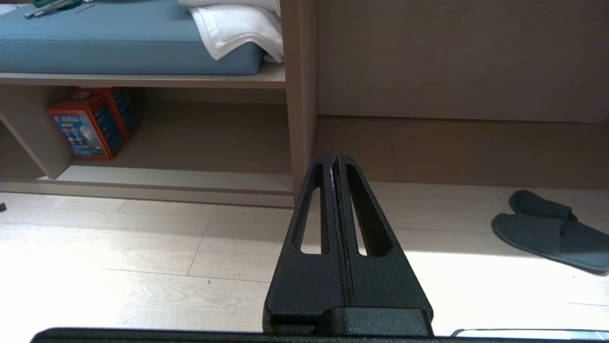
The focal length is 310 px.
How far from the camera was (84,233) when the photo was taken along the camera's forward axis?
3.019 ft

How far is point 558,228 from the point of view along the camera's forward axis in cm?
80.0

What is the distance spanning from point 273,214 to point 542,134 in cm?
108.1

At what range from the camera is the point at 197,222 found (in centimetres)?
94.1

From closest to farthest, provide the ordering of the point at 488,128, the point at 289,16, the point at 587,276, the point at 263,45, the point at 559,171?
the point at 289,16, the point at 263,45, the point at 587,276, the point at 559,171, the point at 488,128

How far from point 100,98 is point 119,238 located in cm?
46.0

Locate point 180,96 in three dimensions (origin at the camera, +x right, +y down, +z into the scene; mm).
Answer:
(-530, -324, 1293)

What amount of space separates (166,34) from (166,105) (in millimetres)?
659

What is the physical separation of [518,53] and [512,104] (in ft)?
0.667

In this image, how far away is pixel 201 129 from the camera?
1.160 metres

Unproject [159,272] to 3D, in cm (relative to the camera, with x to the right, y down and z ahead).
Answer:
(-39.6, 26.3, 82.1)

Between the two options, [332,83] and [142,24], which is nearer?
[142,24]

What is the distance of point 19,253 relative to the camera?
872mm

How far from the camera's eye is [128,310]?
747 mm

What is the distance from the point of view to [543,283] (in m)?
0.772

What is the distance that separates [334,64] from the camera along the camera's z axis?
1.180 m

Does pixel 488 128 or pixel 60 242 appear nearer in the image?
pixel 60 242

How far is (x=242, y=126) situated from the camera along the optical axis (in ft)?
3.832

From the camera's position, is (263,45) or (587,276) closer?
(263,45)

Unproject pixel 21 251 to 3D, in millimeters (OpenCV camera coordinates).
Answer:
(-822, 224, 878)

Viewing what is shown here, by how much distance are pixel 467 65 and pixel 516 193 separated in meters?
0.490

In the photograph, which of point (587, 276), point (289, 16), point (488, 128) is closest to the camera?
point (289, 16)

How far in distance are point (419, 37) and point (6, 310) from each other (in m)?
1.440
